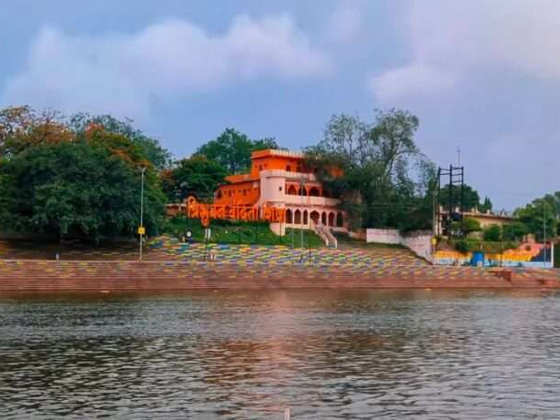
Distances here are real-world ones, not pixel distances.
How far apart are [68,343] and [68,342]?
0.42m

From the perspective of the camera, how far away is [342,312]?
35.6 metres

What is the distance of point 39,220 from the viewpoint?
189ft

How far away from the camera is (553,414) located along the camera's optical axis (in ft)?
45.2

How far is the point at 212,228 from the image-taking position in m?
75.1

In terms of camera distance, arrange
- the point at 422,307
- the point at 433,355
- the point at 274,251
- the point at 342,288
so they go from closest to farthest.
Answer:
the point at 433,355 < the point at 422,307 < the point at 342,288 < the point at 274,251

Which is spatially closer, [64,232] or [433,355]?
[433,355]

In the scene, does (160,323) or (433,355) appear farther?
(160,323)

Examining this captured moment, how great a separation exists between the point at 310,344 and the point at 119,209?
1561 inches

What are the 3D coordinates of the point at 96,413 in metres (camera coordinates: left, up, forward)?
(2.79, -3.08, 13.64)

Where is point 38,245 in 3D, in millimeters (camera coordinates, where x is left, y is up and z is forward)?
(16399, -2415, 61110)

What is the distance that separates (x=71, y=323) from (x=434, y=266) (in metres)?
44.5

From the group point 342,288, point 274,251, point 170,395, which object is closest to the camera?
point 170,395

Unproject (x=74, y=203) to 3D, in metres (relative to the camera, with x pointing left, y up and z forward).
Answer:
(13.44, 0.42, 58.69)

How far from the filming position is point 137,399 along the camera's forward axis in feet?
48.5

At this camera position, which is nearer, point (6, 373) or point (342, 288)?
point (6, 373)

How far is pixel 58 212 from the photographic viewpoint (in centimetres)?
5754

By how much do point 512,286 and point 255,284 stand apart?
21818mm

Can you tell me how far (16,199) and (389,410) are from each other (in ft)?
165

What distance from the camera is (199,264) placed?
56.6m

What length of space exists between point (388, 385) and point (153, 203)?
1940 inches

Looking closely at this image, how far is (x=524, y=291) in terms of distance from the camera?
199 feet

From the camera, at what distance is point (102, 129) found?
2859 inches
